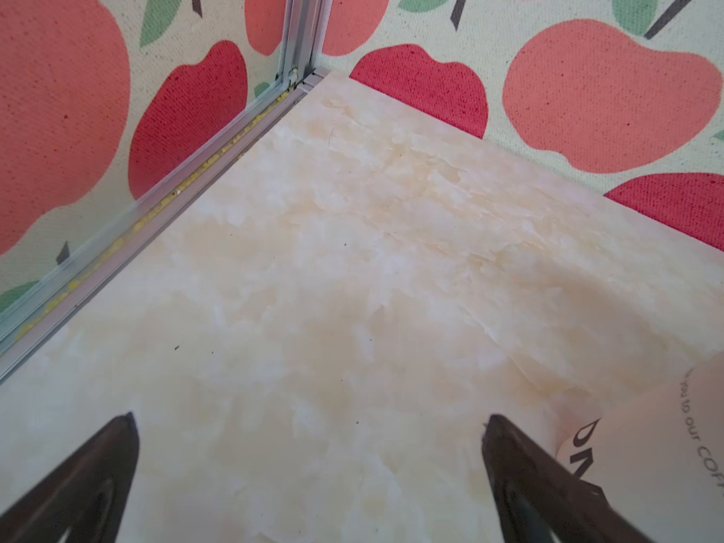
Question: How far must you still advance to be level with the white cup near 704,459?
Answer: approx. 0.018 m

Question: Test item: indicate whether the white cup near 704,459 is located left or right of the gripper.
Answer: right

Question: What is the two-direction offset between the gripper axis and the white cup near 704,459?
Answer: right: 0.143 m, down: 0.040 m

